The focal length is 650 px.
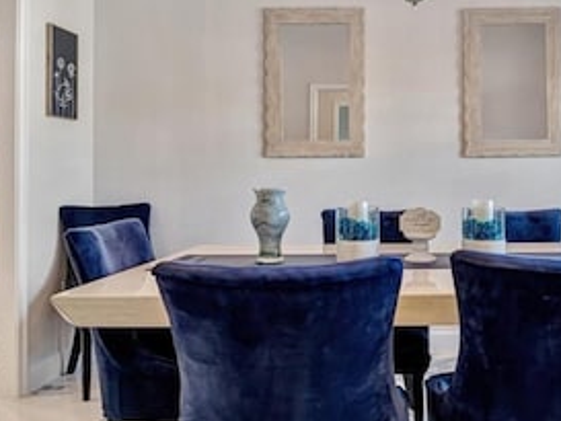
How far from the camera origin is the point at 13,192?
3.44 meters

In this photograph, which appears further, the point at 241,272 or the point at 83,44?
the point at 83,44

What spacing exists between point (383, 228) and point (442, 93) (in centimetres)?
130

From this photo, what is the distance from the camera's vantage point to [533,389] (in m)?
1.35

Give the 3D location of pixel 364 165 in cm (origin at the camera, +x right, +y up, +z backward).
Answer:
(52, 28, -390)

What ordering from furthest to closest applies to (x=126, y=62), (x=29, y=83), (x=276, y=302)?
(x=126, y=62) → (x=29, y=83) → (x=276, y=302)

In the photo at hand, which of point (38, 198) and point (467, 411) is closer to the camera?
point (467, 411)

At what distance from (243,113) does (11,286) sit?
4.95 ft

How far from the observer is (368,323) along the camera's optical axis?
4.29 ft

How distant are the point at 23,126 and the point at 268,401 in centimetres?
256

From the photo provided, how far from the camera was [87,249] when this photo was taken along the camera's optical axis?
7.37 ft

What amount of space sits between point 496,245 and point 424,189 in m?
1.88

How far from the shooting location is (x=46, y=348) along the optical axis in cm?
373

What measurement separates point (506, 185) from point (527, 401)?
2585 millimetres

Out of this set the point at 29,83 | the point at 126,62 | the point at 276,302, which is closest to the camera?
the point at 276,302

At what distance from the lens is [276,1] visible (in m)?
3.92

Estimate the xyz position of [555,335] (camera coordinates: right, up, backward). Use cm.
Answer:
(57, -26, -130)

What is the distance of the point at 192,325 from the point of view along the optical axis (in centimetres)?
135

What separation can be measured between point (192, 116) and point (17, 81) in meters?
0.99

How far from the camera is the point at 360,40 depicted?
3.83 m

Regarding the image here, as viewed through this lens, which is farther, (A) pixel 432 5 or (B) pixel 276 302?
(A) pixel 432 5

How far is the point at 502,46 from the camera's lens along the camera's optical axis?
3.70 m

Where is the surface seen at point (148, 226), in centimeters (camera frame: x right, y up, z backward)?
(-75, -9, -411)
